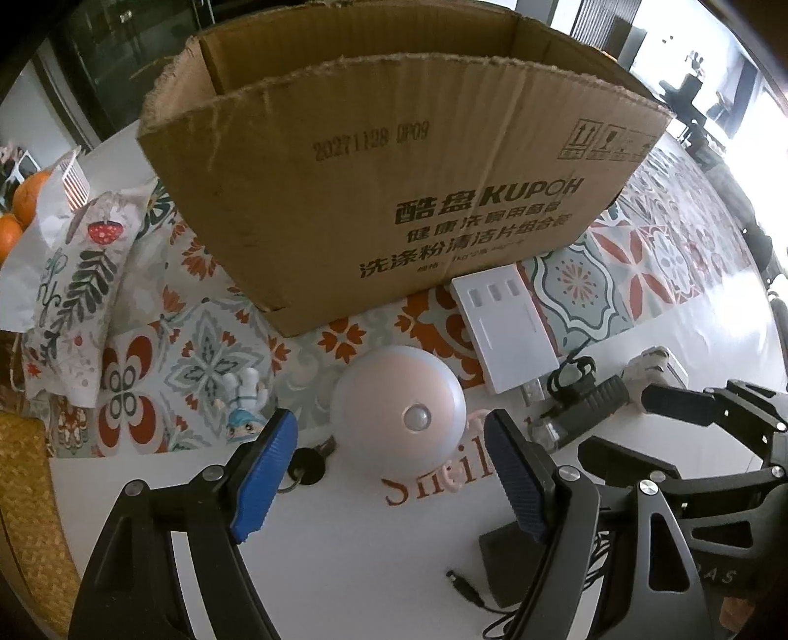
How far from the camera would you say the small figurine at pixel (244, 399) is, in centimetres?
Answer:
It's about 15.2 cm away.
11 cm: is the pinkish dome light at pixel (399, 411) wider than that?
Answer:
no
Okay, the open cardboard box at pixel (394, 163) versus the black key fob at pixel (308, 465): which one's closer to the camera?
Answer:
The open cardboard box, by the look of it.
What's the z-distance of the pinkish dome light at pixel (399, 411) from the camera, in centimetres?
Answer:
13.8 cm, roughly.
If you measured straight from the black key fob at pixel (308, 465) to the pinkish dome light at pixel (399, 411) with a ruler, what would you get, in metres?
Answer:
That's roughly 0.066 m.
